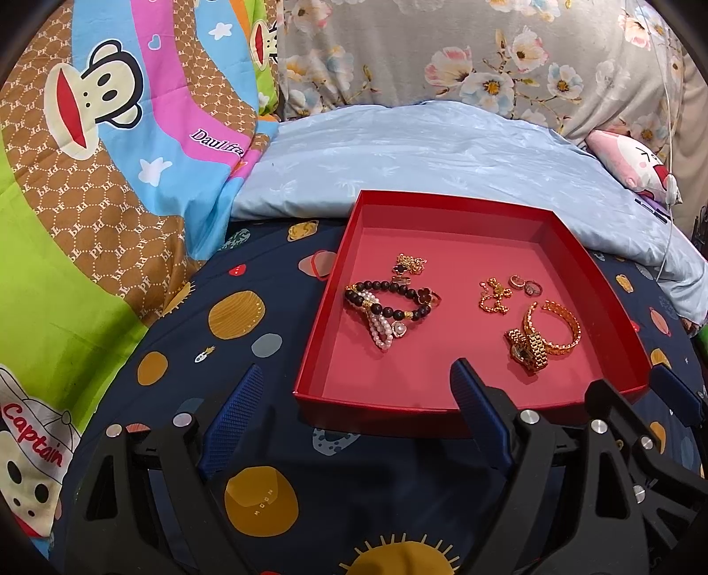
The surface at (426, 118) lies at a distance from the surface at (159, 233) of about 34.0 inches.
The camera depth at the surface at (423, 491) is 4.6 inches.
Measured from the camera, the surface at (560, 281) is 9.3 inches away.
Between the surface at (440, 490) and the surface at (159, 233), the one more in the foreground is the surface at (440, 490).
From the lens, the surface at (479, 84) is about 28.5 inches away.
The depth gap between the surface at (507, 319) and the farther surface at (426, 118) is 22.3 inches.
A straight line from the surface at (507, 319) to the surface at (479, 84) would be 39.2 inches long.
